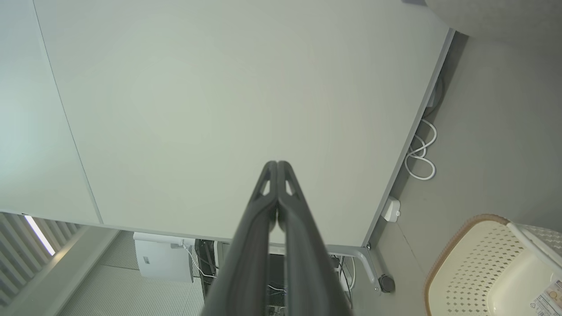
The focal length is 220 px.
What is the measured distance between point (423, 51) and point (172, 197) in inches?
38.54

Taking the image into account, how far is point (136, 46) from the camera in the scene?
58.5cm

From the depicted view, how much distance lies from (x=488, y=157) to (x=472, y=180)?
0.070m

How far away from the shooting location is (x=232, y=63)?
1.991ft

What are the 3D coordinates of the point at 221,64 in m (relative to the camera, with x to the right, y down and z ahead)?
(-0.164, -0.262, 0.609)

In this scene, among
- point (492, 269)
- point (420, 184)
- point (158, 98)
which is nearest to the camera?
point (492, 269)

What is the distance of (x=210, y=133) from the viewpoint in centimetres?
71.1

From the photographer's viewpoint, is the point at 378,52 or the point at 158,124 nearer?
the point at 378,52

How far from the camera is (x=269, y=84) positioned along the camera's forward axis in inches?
24.96

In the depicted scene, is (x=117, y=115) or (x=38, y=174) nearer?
(x=117, y=115)

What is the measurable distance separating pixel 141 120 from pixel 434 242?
3.290 feet

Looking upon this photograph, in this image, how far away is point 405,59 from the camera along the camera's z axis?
594 mm

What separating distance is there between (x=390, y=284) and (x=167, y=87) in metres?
1.061

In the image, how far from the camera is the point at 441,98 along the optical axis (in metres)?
0.672

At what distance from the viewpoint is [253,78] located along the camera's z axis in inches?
24.64

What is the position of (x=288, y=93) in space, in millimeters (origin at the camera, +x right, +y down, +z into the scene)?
(29, -189, 646)

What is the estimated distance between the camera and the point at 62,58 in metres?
0.594

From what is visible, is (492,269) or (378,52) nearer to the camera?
(492,269)

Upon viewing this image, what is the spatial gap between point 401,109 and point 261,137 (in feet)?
1.475

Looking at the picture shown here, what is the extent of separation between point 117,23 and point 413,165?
3.389ft

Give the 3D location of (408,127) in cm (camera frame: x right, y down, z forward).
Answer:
(42.3, -9.4, 69.0)

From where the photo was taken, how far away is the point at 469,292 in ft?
1.459

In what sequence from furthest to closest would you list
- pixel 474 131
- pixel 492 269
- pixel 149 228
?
1. pixel 149 228
2. pixel 474 131
3. pixel 492 269
